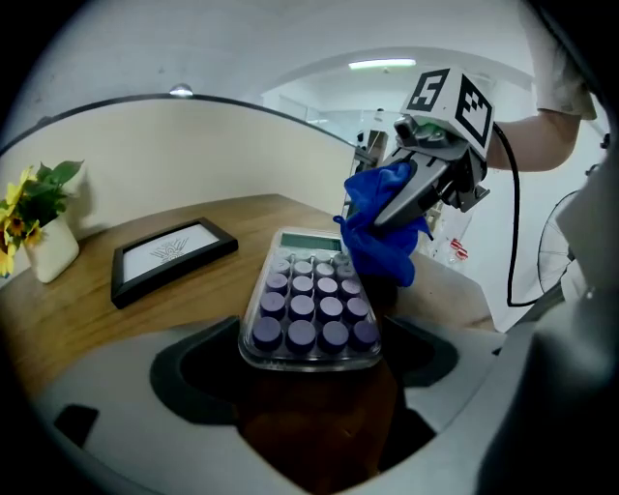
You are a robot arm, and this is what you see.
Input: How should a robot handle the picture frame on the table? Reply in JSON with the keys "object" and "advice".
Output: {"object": "picture frame", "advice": "Grip it gently by its black border and avoid pressing on the front panel."}
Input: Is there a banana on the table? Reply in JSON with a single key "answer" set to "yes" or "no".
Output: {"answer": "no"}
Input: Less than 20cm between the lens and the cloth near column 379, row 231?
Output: Yep.
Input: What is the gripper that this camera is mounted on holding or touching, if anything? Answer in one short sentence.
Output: It is at the near end of the calculator, with its jaws on either side of it.
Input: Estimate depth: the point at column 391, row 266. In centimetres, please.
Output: Somewhere near 13.9cm.
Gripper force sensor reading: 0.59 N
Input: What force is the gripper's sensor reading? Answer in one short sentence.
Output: The gripper force sensor reads 0.59 N.
